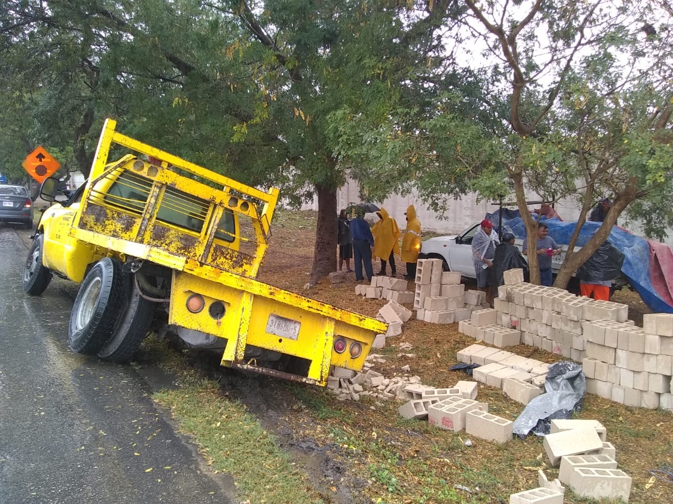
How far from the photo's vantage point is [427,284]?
8977mm

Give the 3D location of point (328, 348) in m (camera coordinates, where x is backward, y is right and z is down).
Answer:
(-4.73, -0.07, 0.86)

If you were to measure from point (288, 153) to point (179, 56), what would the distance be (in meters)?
2.64

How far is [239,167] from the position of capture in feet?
31.7

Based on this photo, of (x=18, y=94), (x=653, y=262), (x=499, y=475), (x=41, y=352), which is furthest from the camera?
(x=18, y=94)

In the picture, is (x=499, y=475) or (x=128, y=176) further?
(x=128, y=176)

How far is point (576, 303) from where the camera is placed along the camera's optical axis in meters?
6.88

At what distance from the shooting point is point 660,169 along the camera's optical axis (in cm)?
523

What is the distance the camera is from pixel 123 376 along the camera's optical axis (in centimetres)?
513

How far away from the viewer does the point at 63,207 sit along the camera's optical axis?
7652 millimetres

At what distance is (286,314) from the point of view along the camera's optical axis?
4598 millimetres

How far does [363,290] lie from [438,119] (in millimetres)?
4634

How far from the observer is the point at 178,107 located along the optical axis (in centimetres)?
923

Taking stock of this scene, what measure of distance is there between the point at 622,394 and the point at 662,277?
433 centimetres

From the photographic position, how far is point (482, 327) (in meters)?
8.03

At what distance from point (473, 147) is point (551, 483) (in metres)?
4.03

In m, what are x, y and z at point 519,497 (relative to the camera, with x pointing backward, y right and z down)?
(-3.46, 1.19, 1.60)

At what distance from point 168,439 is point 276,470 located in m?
0.93

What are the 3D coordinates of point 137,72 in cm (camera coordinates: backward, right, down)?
(-944, -352, -319)

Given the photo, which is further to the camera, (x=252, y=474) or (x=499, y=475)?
(x=499, y=475)

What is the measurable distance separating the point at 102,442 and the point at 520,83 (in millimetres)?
6446

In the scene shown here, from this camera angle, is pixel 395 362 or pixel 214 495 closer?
pixel 214 495

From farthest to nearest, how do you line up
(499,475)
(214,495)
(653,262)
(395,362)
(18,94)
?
(18,94) > (653,262) > (395,362) > (499,475) > (214,495)
